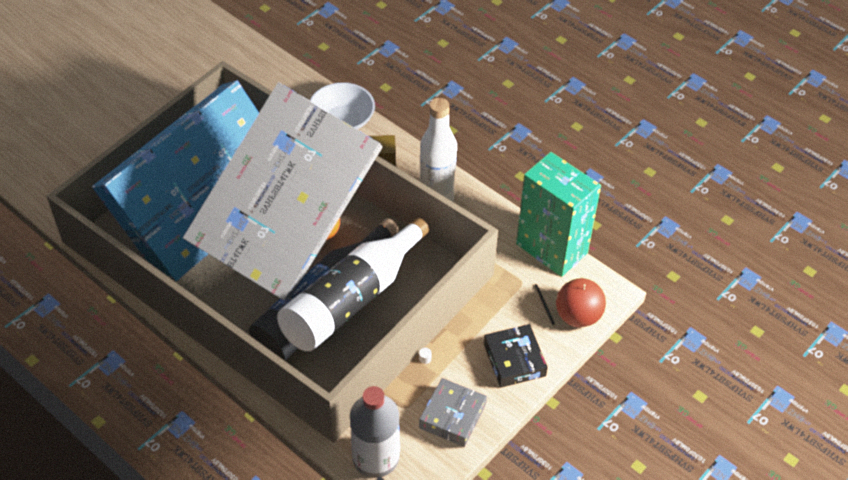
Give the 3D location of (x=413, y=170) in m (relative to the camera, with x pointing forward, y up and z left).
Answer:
(2.182, 0.122, 0.018)

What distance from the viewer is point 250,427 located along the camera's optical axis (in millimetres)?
2926

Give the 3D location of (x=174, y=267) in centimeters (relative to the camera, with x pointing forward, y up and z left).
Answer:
(197.8, -4.4, 39.8)

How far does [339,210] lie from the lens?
1.870 metres

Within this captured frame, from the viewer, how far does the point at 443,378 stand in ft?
6.191

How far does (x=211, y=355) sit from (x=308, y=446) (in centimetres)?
22.6

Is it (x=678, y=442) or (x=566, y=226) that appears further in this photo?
(x=678, y=442)

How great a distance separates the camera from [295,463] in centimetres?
287.0

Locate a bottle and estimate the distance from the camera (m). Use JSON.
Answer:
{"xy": [438, 152], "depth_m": 2.011}

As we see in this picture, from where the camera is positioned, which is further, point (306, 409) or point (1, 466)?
point (1, 466)

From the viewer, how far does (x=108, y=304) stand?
10.294 ft

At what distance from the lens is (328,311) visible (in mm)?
1822

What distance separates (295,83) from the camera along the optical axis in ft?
7.581

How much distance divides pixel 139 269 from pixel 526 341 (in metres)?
0.609

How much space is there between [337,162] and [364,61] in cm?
187.7

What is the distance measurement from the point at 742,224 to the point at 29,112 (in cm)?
191.1

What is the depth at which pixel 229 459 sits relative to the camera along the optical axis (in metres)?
2.874

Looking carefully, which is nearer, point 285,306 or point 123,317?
point 285,306
